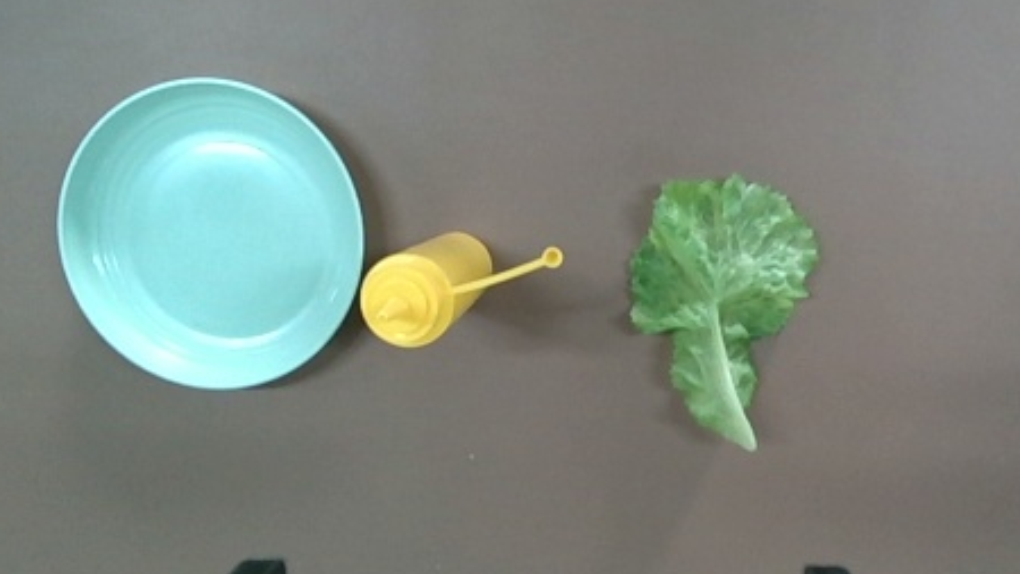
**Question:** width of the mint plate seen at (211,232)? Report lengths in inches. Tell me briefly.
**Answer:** The mint plate seen at (211,232) is roughly 7.8 in across.

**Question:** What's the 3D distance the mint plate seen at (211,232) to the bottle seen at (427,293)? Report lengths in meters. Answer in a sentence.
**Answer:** Between the mint plate seen at (211,232) and the bottle seen at (427,293), the distance is 0.226 m.

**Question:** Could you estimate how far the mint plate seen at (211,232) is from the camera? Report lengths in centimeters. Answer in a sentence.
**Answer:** The z-distance from the camera to the mint plate seen at (211,232) is 57.7 cm.

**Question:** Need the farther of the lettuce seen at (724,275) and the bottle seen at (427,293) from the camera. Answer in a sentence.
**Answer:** Of the lettuce seen at (724,275) and the bottle seen at (427,293), the one with the larger depth is the lettuce.

